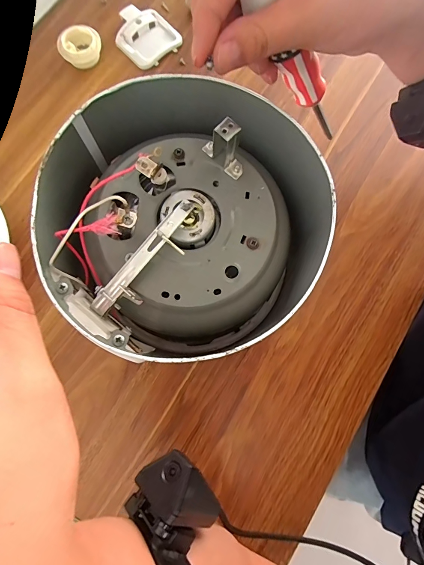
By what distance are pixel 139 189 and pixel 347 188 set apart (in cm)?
26.3

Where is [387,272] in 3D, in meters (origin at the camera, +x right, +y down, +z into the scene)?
(0.199, -0.012, 0.374)

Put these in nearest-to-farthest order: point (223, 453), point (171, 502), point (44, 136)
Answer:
point (171, 502) < point (223, 453) < point (44, 136)

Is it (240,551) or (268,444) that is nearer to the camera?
(240,551)

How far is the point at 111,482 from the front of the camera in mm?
326

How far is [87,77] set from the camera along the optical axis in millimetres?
440

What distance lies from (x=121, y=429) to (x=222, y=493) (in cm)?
11.8

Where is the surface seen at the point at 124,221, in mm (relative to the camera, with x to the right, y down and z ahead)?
(-59, -41, 223)

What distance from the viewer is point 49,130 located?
0.415 metres

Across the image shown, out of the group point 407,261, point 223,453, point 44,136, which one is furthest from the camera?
point 44,136

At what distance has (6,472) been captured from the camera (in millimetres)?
100

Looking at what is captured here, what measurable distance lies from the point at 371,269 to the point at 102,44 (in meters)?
0.456

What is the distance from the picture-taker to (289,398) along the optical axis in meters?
0.345

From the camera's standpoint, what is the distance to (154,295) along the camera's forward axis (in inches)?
9.41

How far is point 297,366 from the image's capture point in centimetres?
35.1

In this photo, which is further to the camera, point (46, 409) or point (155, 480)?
point (155, 480)

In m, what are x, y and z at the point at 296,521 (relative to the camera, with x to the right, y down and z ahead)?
(0.083, 0.234, 0.324)

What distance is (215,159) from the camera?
10.18 inches

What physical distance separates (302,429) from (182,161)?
281mm

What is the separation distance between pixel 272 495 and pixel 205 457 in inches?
2.93

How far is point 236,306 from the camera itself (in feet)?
0.814

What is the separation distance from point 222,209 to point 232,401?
206 mm
